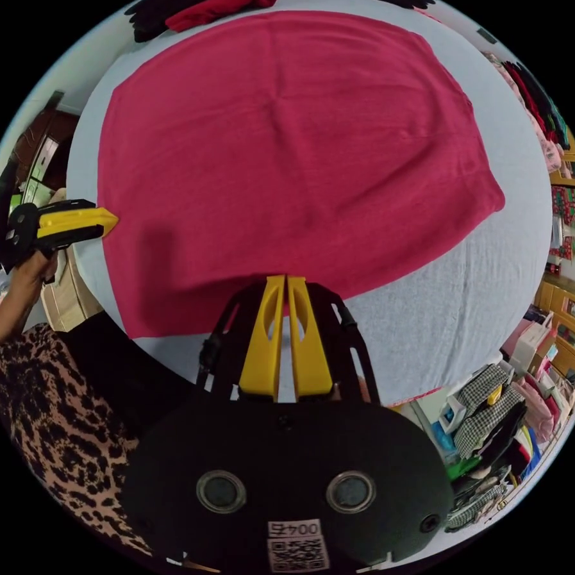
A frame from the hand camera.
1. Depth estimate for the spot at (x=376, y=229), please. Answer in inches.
7.3 inches.
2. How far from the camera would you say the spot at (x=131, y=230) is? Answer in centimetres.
20.3 centimetres.
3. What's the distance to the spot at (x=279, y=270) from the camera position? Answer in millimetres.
206 millimetres.
